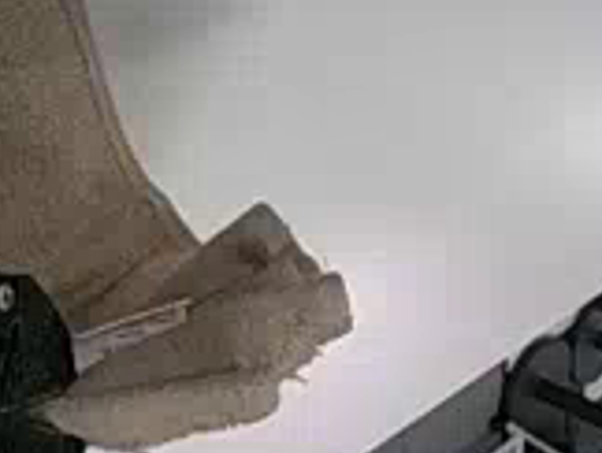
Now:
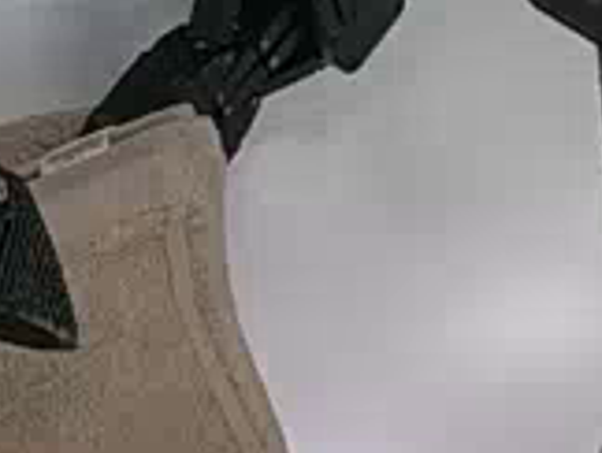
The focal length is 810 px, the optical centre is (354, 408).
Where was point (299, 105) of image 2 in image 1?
out of view
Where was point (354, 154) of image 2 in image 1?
out of view
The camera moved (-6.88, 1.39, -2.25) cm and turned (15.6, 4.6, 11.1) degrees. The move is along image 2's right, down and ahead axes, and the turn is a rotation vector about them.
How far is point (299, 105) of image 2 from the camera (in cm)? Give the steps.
Match in image 1: out of view, so can't triangulate
Depth: about 42.7 cm
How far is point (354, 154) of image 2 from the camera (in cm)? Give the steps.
Match in image 1: out of view, so can't triangulate
Depth: about 46.6 cm
